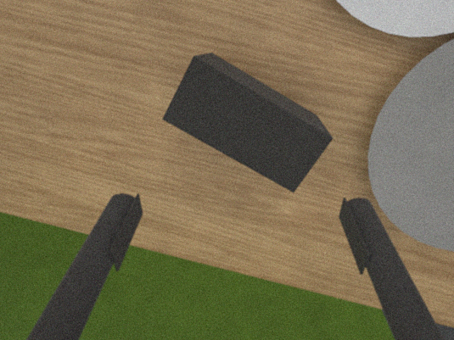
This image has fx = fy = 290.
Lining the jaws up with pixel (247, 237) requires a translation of 3 millimetres right and 136 millimetres down.
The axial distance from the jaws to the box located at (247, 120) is 67 millimetres.
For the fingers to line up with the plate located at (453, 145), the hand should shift 169 millimetres right.
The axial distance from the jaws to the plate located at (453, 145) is 107 millimetres.
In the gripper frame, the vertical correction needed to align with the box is 7 millimetres up.
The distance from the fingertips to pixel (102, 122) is 183 millimetres.
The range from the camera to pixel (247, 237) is 279 millimetres.
